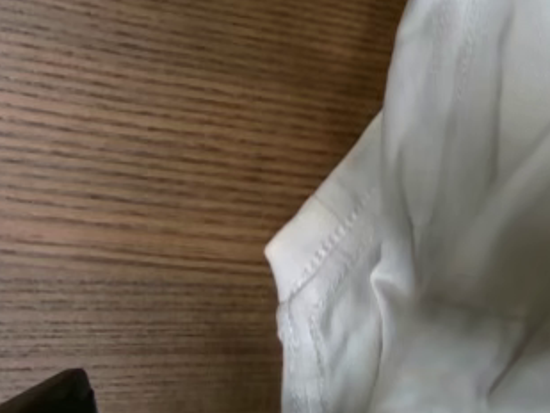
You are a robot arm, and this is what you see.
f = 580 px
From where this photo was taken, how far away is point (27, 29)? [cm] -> Looks like 13.5 cm.
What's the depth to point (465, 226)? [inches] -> Point (465, 226) sits about 5.8 in away.
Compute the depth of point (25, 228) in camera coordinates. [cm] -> Approximately 14.3 cm.
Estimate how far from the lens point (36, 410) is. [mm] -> 87 mm from the camera.
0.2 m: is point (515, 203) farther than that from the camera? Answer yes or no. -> No
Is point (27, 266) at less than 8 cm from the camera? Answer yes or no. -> No
